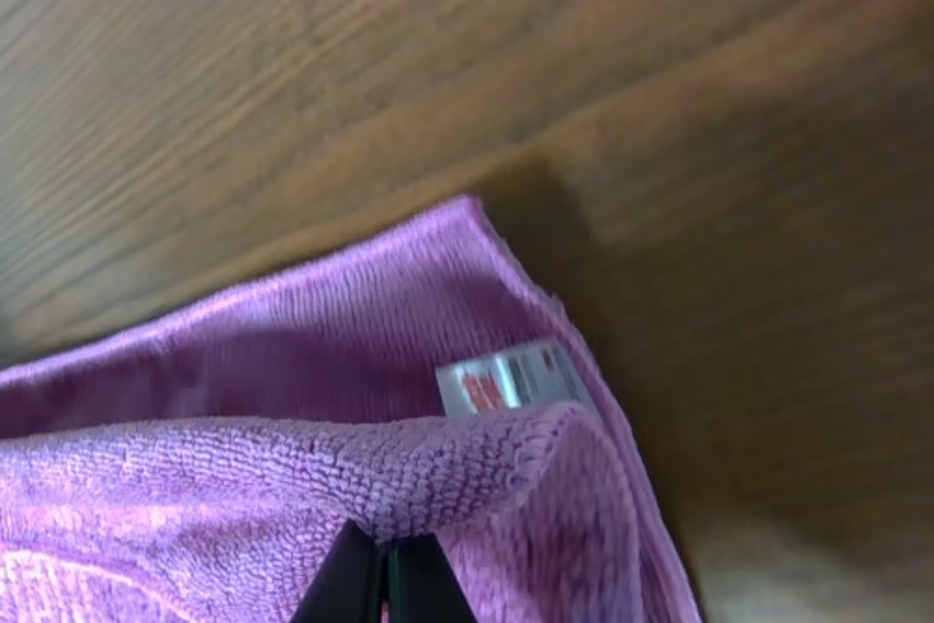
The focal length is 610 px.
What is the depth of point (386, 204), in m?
0.167
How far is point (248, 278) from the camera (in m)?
0.192
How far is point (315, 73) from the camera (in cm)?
18.6
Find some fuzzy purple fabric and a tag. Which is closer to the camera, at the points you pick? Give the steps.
Fuzzy purple fabric: pixel (82, 525), depth ≈ 18.4 cm
Tag: pixel (522, 375), depth ≈ 13.4 cm
Compare the depths: 13.4 < 18.4
Closer: tag
